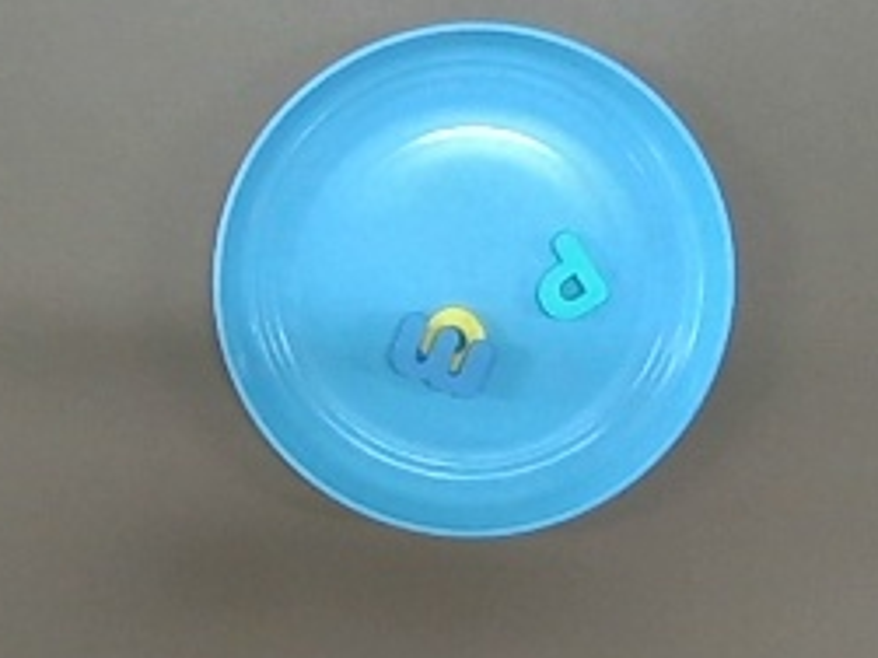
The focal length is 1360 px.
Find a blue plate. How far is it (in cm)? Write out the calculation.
Location: (477, 264)
Opposite edges: (215, 281), (732, 281)
Span in pixels = 732 − 215 = 517 px
Real span ≈ 19.7 cm
Distance from the camera = focal length × real span / span in pixels = 1360 × 19.7 / 517 = 51.8 cm
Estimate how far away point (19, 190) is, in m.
0.526
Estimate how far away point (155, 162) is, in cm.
52.5
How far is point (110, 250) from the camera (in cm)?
53.1
